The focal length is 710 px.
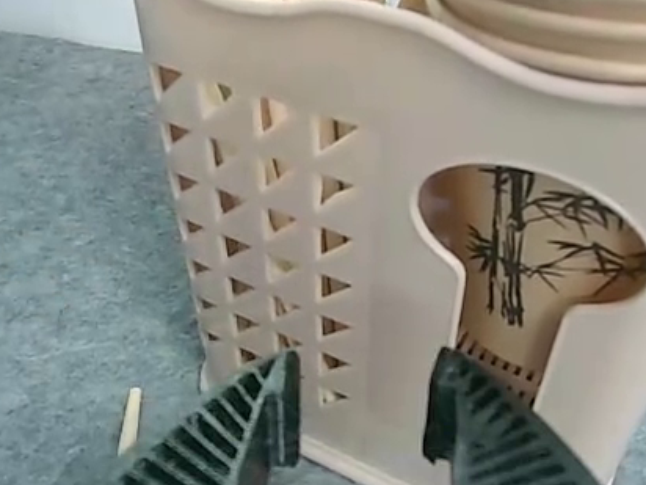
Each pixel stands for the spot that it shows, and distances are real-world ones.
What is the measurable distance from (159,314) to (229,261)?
3.83 inches

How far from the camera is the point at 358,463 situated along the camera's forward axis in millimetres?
231

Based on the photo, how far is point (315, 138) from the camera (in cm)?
15.9

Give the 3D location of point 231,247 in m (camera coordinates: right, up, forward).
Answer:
(-0.026, -0.001, 0.202)

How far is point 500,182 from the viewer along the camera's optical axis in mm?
144

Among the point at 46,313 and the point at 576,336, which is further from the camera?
the point at 46,313

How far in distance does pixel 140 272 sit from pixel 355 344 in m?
0.14

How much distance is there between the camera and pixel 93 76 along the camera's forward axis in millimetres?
448

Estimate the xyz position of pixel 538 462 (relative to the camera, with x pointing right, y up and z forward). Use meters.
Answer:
(0.031, -0.031, 0.101)

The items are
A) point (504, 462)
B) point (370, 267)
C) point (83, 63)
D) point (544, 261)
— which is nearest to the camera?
point (504, 462)

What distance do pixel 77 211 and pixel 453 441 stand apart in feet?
0.87

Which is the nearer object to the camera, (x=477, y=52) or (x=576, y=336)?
(x=477, y=52)

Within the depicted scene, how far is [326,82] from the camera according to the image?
0.15m

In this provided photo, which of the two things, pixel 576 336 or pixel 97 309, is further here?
pixel 97 309

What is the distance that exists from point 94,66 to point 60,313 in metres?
0.22

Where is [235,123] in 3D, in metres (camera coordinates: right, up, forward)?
(-0.021, 0.028, 0.168)

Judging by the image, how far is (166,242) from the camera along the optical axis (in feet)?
1.06

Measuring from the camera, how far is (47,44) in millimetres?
483

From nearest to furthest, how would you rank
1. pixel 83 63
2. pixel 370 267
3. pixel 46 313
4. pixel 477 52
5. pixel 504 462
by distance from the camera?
pixel 504 462 < pixel 477 52 < pixel 370 267 < pixel 46 313 < pixel 83 63

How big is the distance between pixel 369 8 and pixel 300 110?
0.03 meters

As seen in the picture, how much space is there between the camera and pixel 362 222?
0.544ft

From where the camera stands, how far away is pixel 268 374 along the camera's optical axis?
0.403 ft

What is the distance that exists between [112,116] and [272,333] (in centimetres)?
24.3
